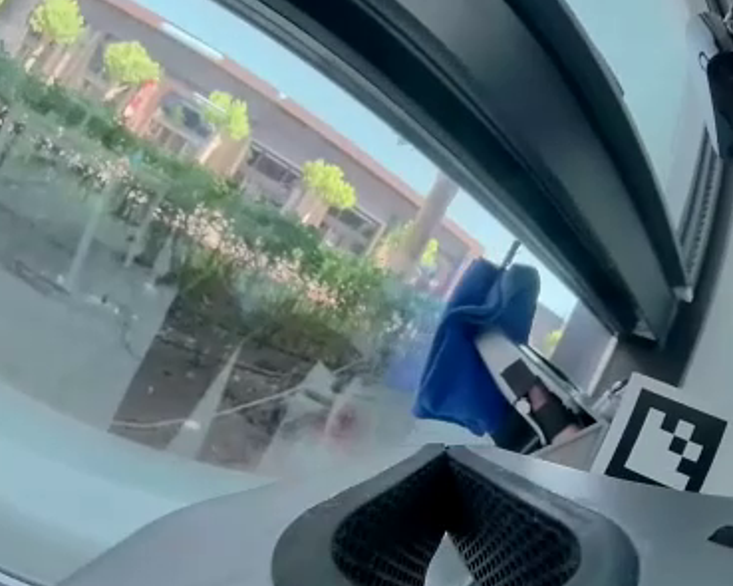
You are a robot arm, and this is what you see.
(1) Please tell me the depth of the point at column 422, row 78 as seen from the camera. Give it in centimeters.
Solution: 17.2 cm
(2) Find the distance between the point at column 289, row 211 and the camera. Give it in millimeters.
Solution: 228 mm
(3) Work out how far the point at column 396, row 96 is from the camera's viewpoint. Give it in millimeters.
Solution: 182 mm
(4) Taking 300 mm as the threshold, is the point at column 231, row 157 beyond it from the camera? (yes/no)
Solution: No
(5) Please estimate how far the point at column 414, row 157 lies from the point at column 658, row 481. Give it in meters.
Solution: 0.272 m
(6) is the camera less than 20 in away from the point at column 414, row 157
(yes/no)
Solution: Yes
